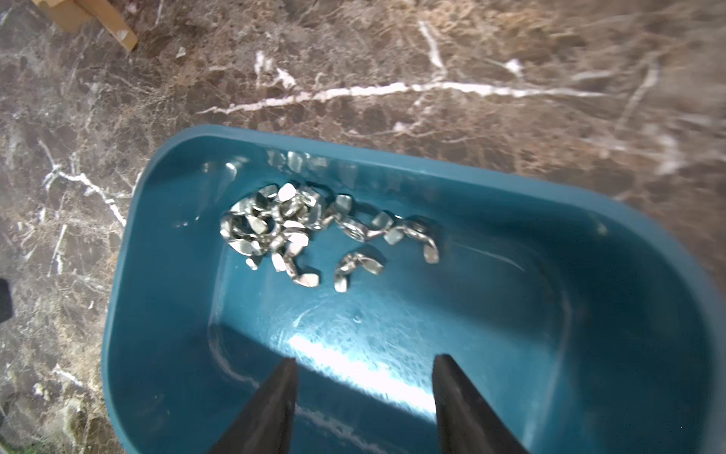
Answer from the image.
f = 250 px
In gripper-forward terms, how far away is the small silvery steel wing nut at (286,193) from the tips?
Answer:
9.9 centimetres from the fingertips.
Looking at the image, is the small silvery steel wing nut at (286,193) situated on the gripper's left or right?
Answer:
The small silvery steel wing nut at (286,193)? left.
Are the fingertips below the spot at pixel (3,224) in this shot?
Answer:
Yes.
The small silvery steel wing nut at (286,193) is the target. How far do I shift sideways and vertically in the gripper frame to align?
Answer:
It's 5.1 centimetres left and 3.1 centimetres up.
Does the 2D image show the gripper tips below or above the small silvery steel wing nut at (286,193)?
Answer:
In the 2D image, the gripper tips are below the small silvery steel wing nut at (286,193).
